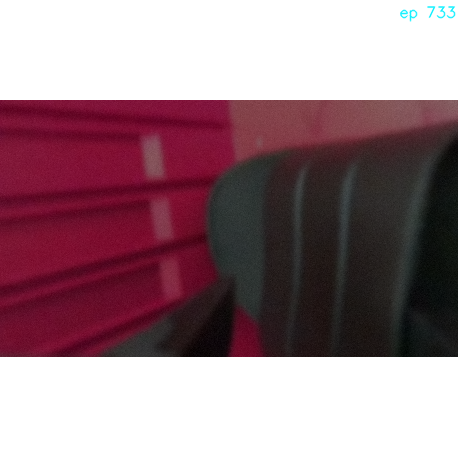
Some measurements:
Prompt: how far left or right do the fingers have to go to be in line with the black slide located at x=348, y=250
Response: 1.3 centimetres to the right

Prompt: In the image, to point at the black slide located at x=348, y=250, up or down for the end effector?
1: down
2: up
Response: 2

